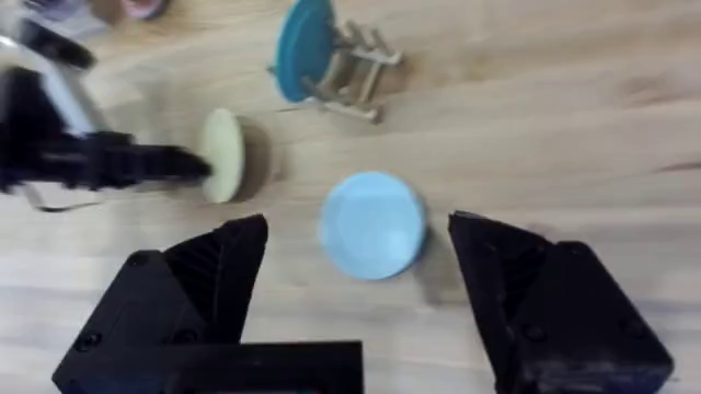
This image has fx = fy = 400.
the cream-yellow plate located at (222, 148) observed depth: 0.496m
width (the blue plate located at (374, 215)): 0.117m
